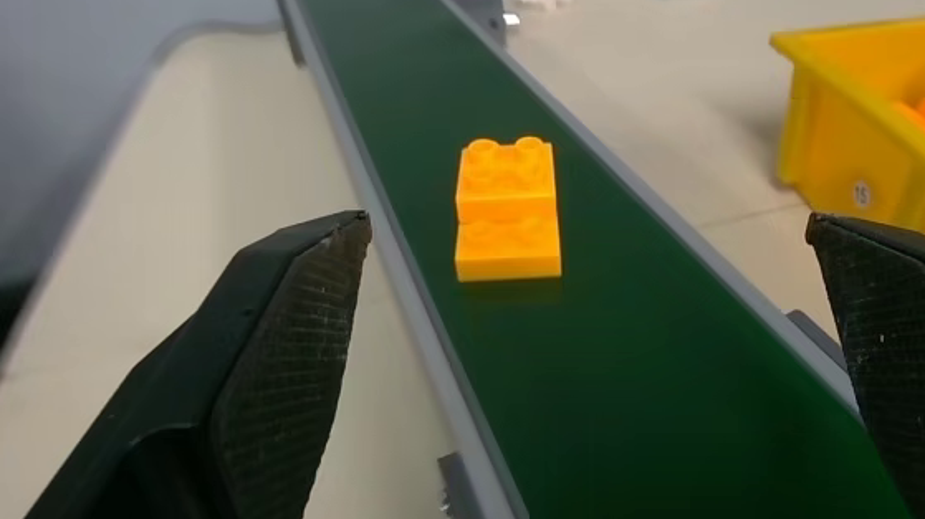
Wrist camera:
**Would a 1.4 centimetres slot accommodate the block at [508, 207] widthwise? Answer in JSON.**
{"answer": false}

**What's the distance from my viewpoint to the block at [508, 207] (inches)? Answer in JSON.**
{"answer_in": 7.3}

